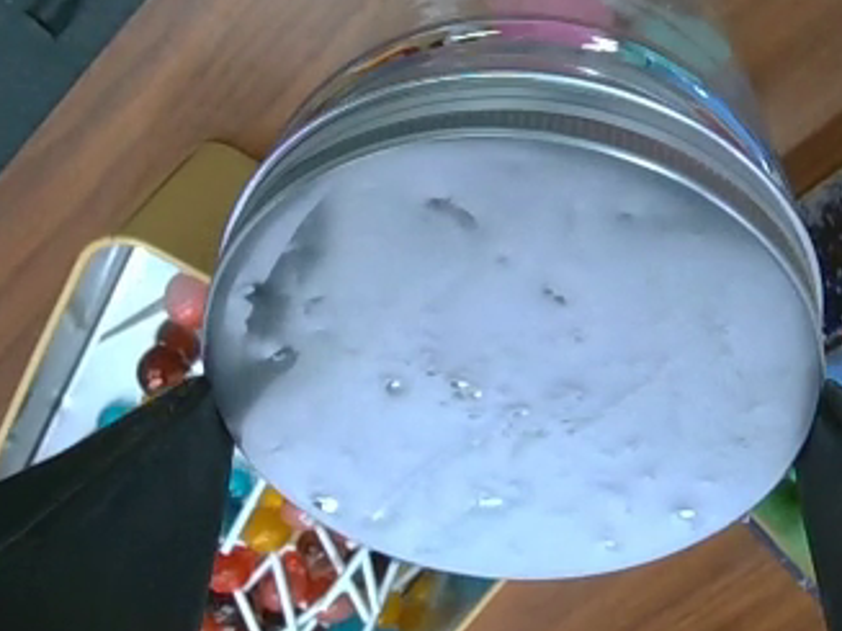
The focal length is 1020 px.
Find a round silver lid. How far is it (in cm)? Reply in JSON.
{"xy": [516, 351], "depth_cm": 13.0}
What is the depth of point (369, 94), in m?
0.123
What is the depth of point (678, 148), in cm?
12.0
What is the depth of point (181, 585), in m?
0.124
